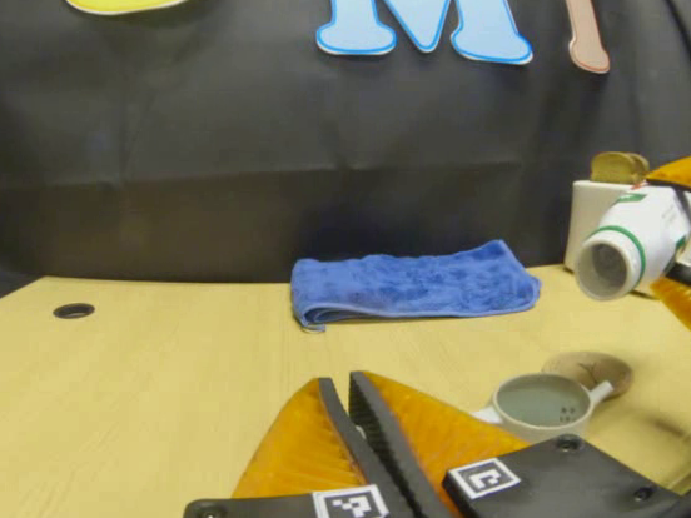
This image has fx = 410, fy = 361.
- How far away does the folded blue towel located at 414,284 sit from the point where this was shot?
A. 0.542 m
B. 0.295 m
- A
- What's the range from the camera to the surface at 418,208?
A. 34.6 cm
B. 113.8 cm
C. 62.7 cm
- C
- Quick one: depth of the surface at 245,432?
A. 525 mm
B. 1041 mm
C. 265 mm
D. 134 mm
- C
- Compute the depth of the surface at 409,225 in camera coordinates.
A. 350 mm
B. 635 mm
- B
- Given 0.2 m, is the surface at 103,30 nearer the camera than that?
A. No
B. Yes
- A
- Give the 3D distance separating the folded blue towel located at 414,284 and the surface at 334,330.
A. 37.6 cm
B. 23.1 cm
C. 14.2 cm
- C
